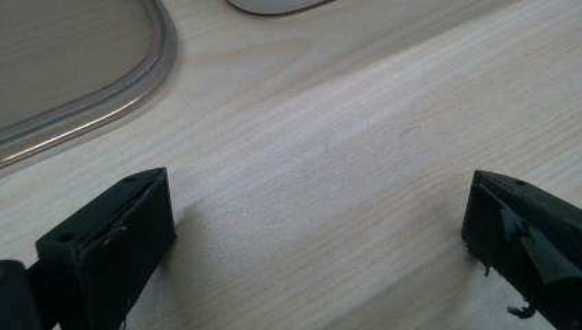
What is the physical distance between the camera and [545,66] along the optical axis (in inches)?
4.97

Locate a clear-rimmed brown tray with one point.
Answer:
(62, 62)

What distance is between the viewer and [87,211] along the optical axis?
6.4cm

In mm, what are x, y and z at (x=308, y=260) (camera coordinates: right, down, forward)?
(5, 29, 92)

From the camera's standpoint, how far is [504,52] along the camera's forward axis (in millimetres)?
130

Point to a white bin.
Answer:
(275,4)

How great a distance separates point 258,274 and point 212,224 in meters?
0.022

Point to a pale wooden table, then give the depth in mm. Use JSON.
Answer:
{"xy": [357, 138], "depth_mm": 111}

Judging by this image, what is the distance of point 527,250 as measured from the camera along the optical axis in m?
0.061

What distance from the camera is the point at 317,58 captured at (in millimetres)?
129

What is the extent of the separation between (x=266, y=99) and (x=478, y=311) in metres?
0.099

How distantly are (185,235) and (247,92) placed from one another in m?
0.060

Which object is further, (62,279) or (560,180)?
(560,180)

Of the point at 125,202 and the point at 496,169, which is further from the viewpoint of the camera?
the point at 496,169

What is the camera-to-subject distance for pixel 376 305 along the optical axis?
86 millimetres

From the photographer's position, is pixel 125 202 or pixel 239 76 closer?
pixel 125 202

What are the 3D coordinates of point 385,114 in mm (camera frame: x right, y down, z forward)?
(36, -20, 116)

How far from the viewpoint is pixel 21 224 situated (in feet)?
0.320

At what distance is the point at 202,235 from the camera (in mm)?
96

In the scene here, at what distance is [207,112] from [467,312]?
109 millimetres
